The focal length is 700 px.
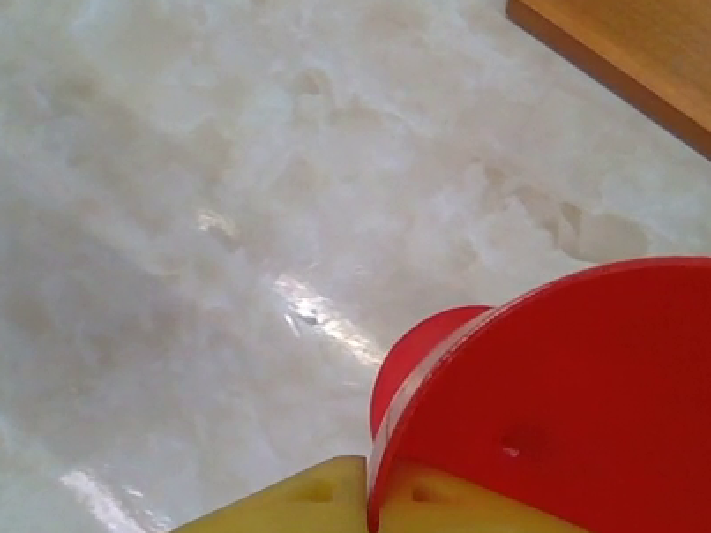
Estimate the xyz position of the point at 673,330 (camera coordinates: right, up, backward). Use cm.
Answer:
(5.1, -1.0, -11.2)

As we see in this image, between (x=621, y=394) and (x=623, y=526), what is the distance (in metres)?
0.029

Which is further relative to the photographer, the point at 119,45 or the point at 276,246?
the point at 119,45

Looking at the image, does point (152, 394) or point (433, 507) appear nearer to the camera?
point (433, 507)

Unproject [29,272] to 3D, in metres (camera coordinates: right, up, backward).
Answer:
(-0.150, -0.003, -0.320)

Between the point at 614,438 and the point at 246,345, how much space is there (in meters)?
0.197

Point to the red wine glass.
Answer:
(680, 454)

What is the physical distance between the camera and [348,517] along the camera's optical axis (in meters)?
0.075

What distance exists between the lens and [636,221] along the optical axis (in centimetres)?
29.3

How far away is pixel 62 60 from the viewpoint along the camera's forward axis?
1.116 feet

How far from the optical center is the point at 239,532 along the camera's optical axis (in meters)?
0.072

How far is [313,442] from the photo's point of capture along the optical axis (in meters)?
0.290

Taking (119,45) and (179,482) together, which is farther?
(119,45)

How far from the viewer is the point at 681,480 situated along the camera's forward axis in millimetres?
126

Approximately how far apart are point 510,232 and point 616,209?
46 mm

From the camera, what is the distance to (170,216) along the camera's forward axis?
12.49 inches

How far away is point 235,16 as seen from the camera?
0.334 metres
